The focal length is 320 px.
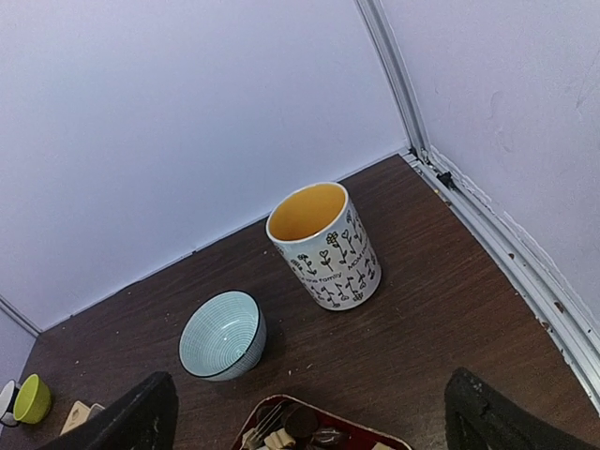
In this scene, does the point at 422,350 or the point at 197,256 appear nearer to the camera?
the point at 422,350

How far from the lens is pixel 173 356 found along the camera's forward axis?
407 millimetres

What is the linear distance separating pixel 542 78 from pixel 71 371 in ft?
2.777

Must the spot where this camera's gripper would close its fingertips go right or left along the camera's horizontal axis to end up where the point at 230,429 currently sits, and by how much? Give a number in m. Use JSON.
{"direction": "left", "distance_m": 0.081}

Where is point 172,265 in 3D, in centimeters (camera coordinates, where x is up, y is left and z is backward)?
(-8.7, 26.4, -59.9)

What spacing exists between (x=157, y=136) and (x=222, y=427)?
18.06 inches

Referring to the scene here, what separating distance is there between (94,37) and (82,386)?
61.7 centimetres

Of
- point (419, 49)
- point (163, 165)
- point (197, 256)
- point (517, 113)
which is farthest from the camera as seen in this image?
point (197, 256)

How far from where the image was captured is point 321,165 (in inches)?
22.41

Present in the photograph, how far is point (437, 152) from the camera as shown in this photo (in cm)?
51.3

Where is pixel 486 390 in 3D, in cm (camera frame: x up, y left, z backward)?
(-4.7, -5.1, -7.0)

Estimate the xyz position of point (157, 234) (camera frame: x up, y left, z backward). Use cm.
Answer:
(-2.5, 29.9, -60.4)

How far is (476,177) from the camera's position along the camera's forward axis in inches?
16.05

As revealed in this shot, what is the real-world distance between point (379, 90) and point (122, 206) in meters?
0.530

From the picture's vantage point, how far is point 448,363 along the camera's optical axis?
0.246 m

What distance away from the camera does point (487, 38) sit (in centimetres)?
23.1

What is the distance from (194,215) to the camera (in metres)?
0.592

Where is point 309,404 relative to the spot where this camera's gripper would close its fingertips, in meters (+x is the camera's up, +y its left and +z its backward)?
(-0.118, -0.004, -0.176)

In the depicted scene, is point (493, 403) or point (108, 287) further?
point (108, 287)

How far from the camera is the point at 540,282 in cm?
28.8

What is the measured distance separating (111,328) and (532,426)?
678 mm

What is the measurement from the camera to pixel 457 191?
451 millimetres

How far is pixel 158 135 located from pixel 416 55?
17.26 inches

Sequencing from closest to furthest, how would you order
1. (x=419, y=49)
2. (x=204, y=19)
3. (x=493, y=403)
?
(x=493, y=403) < (x=419, y=49) < (x=204, y=19)

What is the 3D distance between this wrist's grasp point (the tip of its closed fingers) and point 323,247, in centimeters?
19.3

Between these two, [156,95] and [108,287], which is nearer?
[156,95]

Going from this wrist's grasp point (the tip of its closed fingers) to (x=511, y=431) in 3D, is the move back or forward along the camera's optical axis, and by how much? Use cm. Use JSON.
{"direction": "back", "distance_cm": 4.0}
